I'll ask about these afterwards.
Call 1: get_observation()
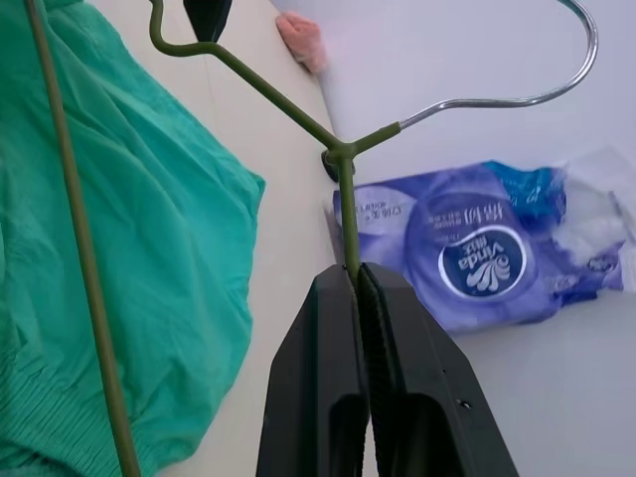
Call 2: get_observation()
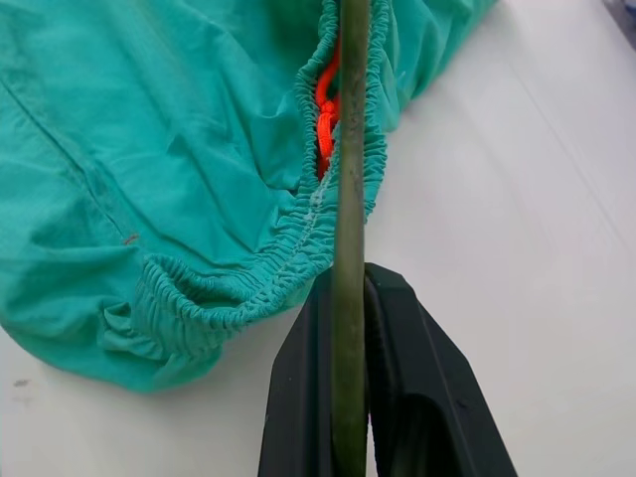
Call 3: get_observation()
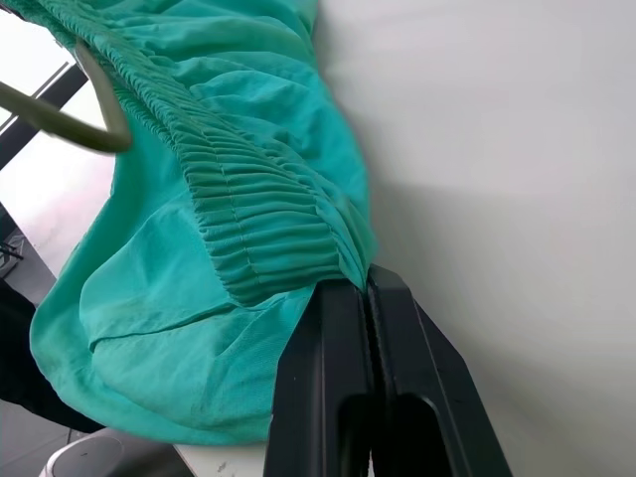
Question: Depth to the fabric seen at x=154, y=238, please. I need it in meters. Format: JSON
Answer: {"estimate_m": 0.175}

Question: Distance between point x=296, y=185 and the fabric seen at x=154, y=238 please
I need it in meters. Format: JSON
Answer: {"estimate_m": 0.100}

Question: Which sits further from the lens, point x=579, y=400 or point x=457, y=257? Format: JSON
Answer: {"estimate": "point x=457, y=257"}

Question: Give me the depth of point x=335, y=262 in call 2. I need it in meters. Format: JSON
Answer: {"estimate_m": 0.075}

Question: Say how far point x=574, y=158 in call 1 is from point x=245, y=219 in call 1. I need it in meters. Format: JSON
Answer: {"estimate_m": 0.519}

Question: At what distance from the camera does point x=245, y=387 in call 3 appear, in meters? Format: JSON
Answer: {"estimate_m": 0.100}

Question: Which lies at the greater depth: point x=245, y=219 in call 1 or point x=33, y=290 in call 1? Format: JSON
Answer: {"estimate": "point x=245, y=219 in call 1"}

